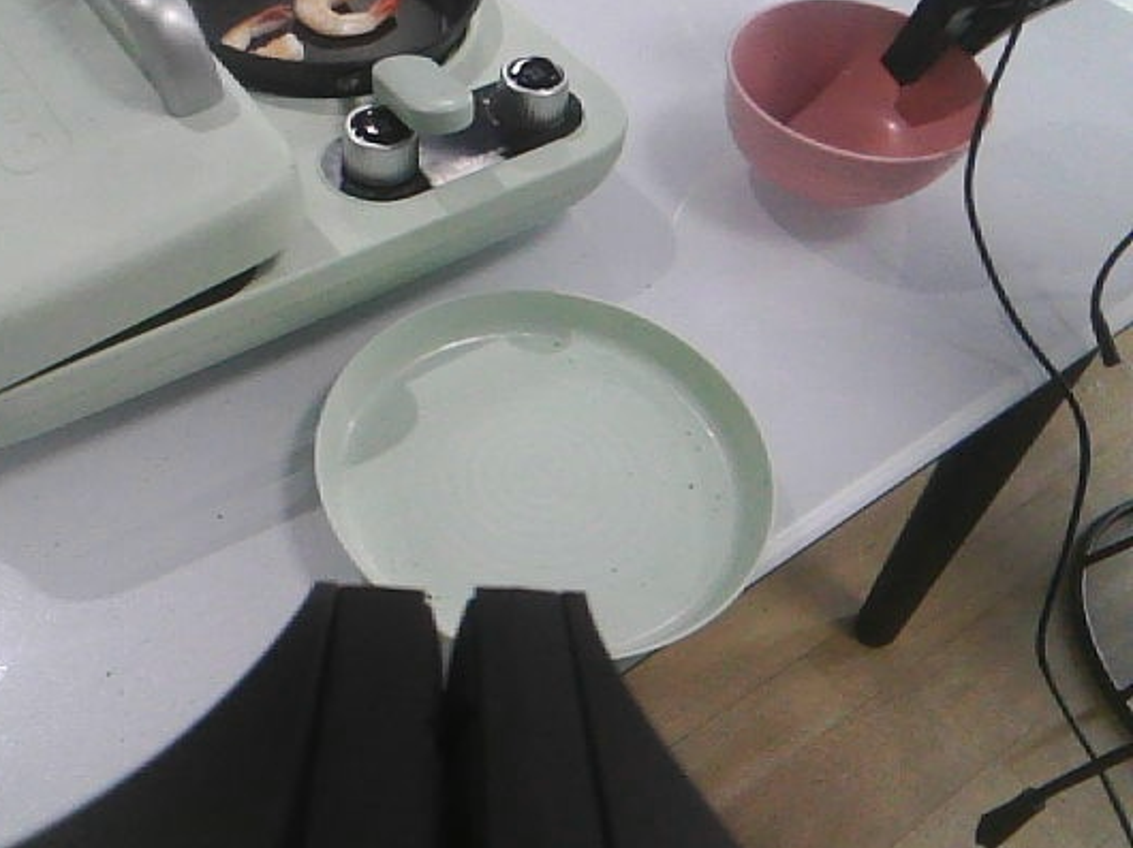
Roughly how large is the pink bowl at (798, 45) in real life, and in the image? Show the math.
Actual size ~ 13.0 cm
Opposite edges: (727, 64), (966, 143)
Apparent size = sqrt((966 - 727)**2 + (143 - 64)**2) = 252 px
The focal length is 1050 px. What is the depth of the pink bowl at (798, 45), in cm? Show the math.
Distance = focal length * actual size / apparent size = 1050 * 13.0 / 252 = 54.2 cm
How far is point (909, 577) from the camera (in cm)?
114.4
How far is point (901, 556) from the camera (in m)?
1.138
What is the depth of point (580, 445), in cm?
44.9
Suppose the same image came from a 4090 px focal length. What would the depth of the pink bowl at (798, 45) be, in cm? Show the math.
Distance = focal length * actual size / apparent size = 4090 * 13.0 / 252 = 211.0 cm
